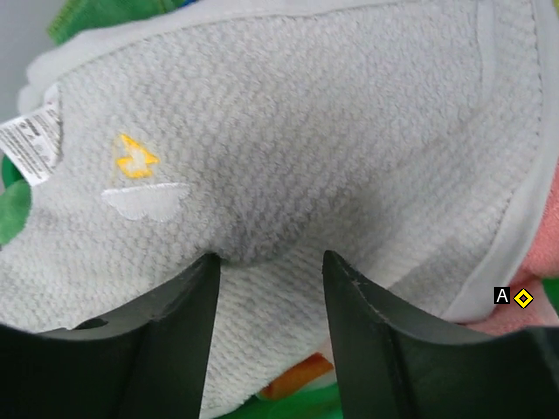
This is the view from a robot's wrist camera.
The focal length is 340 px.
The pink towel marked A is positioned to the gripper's right.
